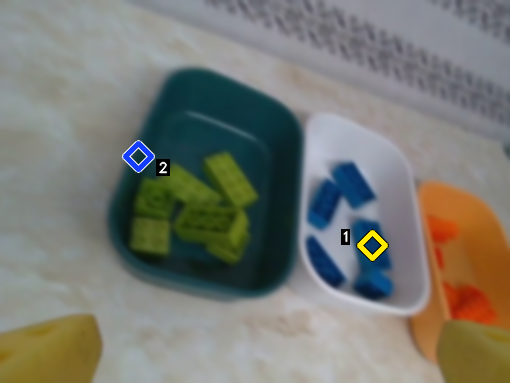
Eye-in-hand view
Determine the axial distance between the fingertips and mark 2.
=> 222 mm
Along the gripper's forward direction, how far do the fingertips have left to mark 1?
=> 286 mm
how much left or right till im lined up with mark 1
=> right 126 mm
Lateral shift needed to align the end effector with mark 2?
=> left 117 mm
